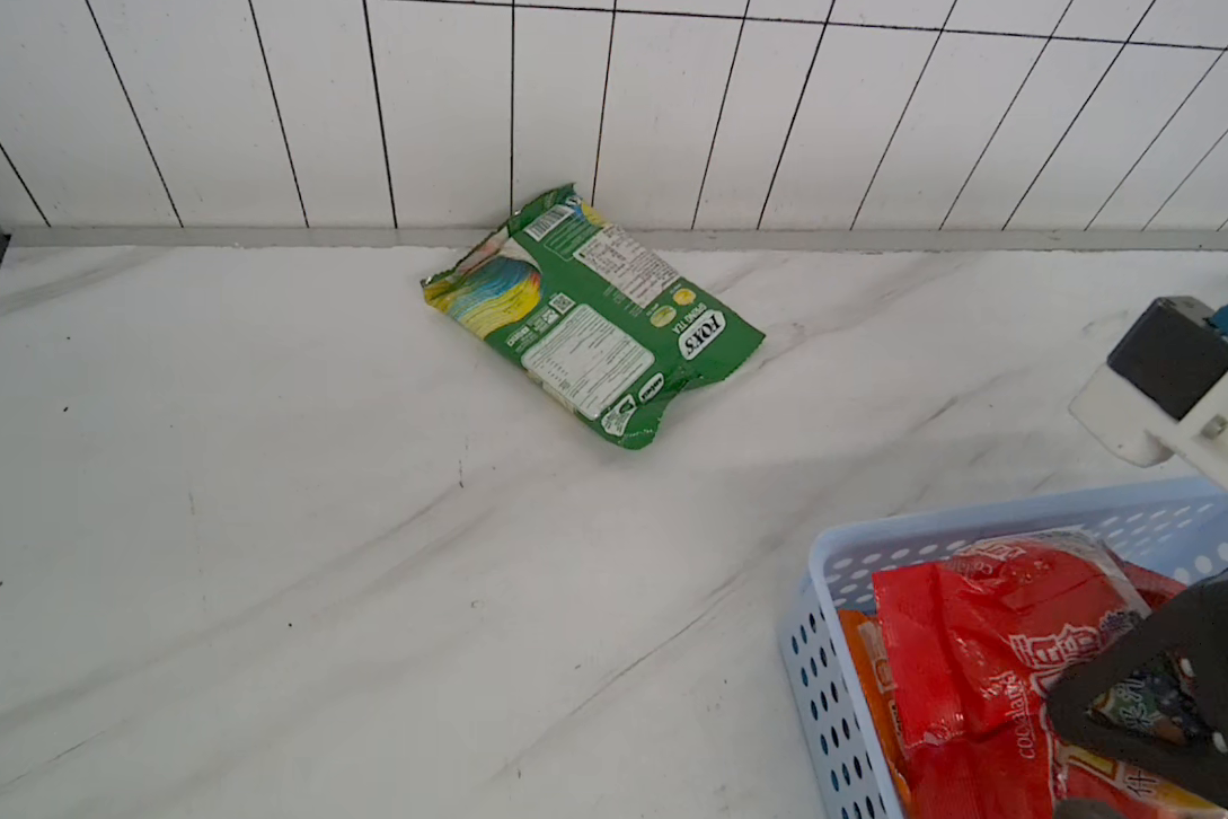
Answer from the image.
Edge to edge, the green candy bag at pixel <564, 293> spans 16.0 centimetres.
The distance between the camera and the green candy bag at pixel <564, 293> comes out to 46.7 centimetres.
